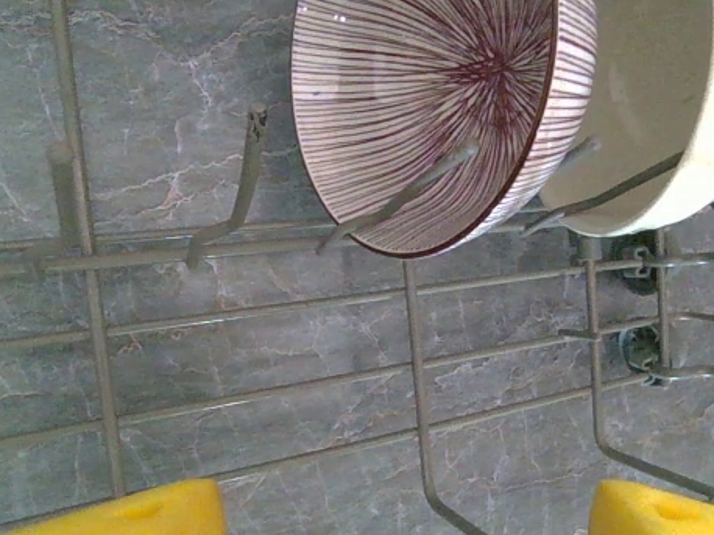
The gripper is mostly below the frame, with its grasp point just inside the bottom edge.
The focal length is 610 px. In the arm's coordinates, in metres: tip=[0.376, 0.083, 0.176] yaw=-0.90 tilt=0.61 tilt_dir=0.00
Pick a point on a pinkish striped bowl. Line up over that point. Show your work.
Pinkish striped bowl: at (443, 28)
Where the gripper would land: (246, 373)
Error right in the image ≈ 0.055 m
Error up in the image ≈ 0.121 m
Image right, in the arm's axes = (cos(yaw), sin(yaw)) = (cos(-0.90), sin(-0.90)) = (0.622, -0.783)
Image up, in the arm's axes = (-sin(yaw), cos(yaw)) = (0.783, 0.622)
Move = error right × image right + error up × image up = 0.055 × (0.622, -0.783) + 0.121 × (0.783, 0.622) = (0.129, 0.032) m
Target = tip + move = (0.376, 0.083) + (0.129, 0.032) = (0.505, 0.115) m
Length of the move = √(0.129² + 0.032²) = 0.133 m
Lined up before the move (within 0.02 m)? 0.133 ≥ 0.02, so no
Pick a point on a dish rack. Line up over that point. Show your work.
Dish rack: at (644, 261)
Where the gripper would land: (246, 373)
Error right in the image ≈ 0.182 m
Error up in the image ≈ 0.046 m
Image right, in the arm's axes = (cos(yaw), sin(yaw)) = (cos(-0.90), sin(-0.90)) = (0.622, -0.783)
Image up, in the arm's axes = (-sin(yaw), cos(yaw)) = (0.783, 0.622)
Move = error right × image right + error up × image up = 0.182 × (0.622, -0.783) + 0.046 × (0.783, 0.622) = (0.149, -0.114) m
Target = tip + move = (0.376, 0.083) + (0.149, -0.114) = (0.525, -0.031) m
Length of the move = √(0.149² + (-0.114)²) = 0.188 m
Lined up before the move (within 0.02 m)? 0.188 ≥ 0.02, so no
